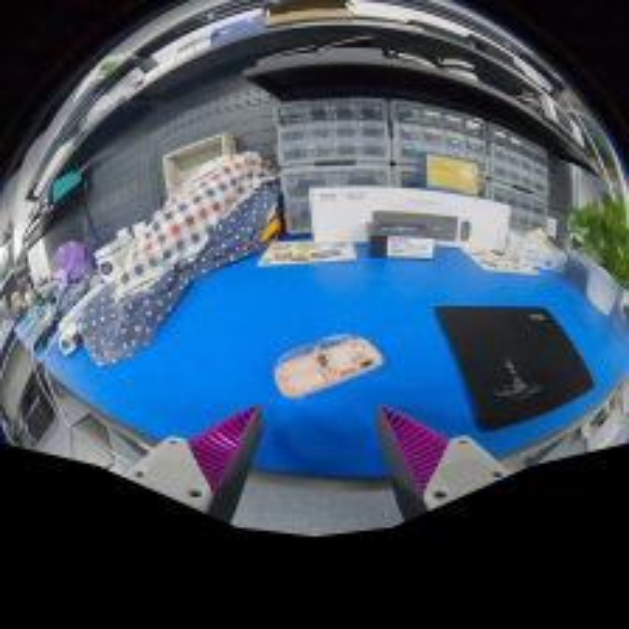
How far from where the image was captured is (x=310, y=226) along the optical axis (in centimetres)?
63.3

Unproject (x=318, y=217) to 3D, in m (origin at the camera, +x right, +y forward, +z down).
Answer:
(0.008, 0.553, -0.228)

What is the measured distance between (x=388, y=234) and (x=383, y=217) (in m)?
0.084

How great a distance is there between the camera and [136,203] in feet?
2.553

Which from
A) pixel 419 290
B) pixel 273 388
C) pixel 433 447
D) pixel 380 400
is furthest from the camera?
pixel 419 290

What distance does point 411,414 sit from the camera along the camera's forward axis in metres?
0.200

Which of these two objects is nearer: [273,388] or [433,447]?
[433,447]

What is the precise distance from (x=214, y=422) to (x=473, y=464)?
216 millimetres

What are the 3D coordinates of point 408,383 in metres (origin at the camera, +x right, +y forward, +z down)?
(0.095, 0.230, 0.070)

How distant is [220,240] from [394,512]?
1.119 m

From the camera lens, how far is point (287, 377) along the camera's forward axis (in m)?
0.236

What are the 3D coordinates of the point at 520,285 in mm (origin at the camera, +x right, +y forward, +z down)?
(432, 373, -60)

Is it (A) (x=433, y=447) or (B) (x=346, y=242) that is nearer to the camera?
(A) (x=433, y=447)

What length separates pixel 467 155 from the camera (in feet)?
1.483

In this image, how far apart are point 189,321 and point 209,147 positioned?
644 mm

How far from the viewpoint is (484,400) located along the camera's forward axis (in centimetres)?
19.2

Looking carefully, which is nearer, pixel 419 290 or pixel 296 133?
pixel 419 290

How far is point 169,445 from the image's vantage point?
8.8 cm

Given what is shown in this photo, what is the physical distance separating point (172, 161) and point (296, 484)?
0.953 metres

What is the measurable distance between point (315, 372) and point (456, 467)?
0.575 ft

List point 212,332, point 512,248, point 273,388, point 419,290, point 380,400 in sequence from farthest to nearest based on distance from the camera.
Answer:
point 512,248
point 419,290
point 212,332
point 273,388
point 380,400

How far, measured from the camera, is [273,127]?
60.7 cm

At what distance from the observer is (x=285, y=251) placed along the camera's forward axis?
57.4cm
